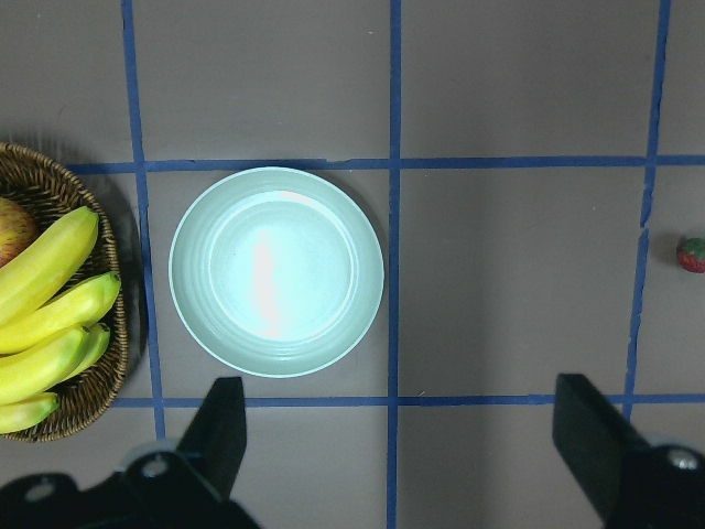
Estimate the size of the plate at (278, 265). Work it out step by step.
True span ≈ 19.9 cm
Edges: (169, 272), (383, 272)
Span in the image = 383 - 169 = 214 px
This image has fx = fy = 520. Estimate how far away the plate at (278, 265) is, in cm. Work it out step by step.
Distance from the camera = focal length * true span / span in the image = 520 * 19.9 / 214 = 48.4 cm
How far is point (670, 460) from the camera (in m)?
0.099
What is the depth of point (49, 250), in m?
0.426
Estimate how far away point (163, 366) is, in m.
0.519
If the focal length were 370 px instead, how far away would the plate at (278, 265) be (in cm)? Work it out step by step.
Distance from the camera = focal length * true span / span in the image = 370 * 19.9 / 214 = 34.4 cm
